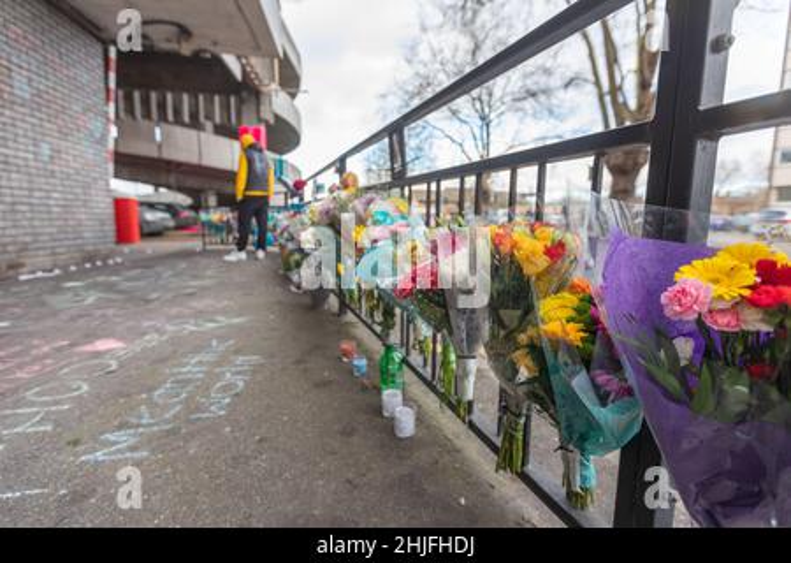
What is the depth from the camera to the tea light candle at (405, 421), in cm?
147.4
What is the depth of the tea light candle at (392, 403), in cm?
161.3
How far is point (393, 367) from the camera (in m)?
1.748
